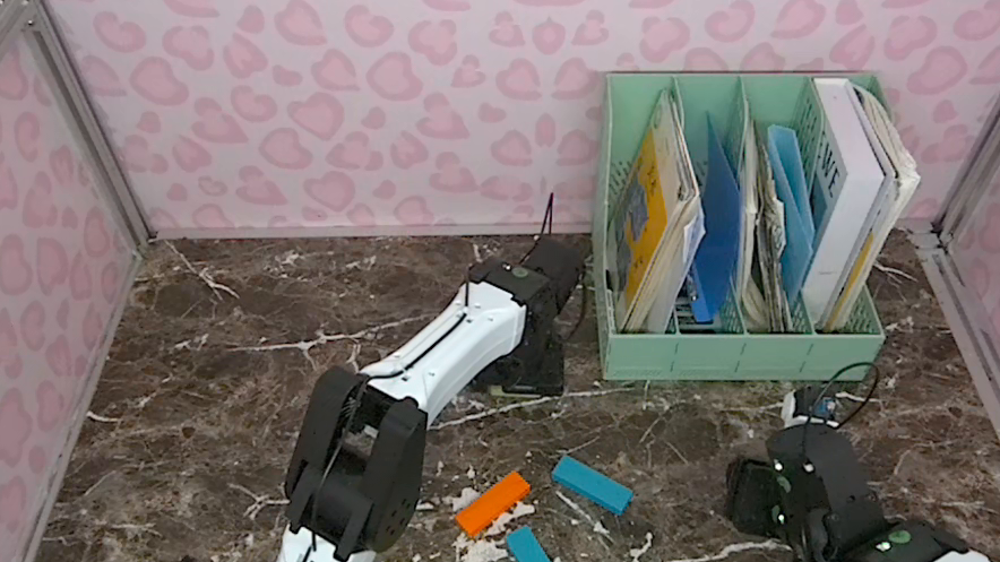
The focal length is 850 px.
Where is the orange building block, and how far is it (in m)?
(493, 502), 0.960 m
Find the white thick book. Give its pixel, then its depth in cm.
(846, 209), 94.6 cm
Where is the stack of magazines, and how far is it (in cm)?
(761, 215), 92.7 cm
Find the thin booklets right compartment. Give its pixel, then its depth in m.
(894, 144), 0.951 m
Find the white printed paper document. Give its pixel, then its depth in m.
(665, 231), 0.952 m
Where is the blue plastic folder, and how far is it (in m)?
(709, 294), 1.142 m
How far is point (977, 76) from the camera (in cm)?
108.2
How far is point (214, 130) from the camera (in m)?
1.140
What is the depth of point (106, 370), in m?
1.096
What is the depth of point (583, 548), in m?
0.928
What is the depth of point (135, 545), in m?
0.938
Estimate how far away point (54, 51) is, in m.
1.007
